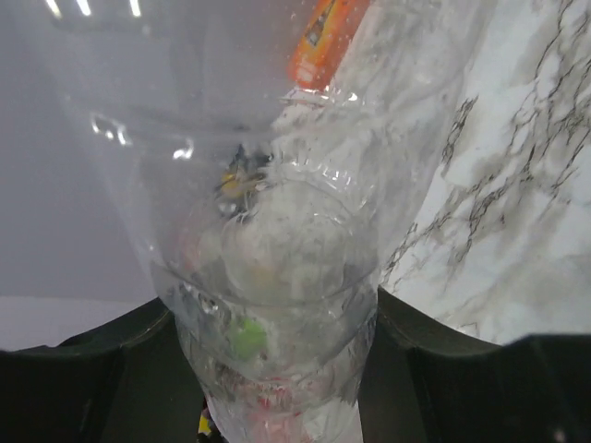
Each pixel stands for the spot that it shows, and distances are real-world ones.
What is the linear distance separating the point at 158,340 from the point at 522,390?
0.074 meters

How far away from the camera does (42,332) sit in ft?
1.903

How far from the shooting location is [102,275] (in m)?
0.657

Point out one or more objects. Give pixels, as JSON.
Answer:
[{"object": "bottle", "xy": [278, 232]}]

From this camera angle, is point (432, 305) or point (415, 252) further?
point (415, 252)

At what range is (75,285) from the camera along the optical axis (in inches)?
25.36

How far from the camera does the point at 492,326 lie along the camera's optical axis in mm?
267

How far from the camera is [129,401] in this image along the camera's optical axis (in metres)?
0.069

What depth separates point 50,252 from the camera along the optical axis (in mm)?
588

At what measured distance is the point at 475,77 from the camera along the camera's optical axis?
0.318 metres

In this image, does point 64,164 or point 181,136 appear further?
point 64,164

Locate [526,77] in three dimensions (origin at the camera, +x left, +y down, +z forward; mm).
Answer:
(-180, -117, 281)

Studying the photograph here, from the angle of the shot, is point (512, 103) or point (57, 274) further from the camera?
point (57, 274)

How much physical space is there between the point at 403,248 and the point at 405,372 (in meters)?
0.295

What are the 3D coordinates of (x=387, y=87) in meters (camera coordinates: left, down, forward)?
(-0.101, -0.158, 0.409)

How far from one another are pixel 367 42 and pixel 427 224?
10.33 inches

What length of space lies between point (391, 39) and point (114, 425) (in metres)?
0.457

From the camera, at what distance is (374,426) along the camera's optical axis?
95 mm
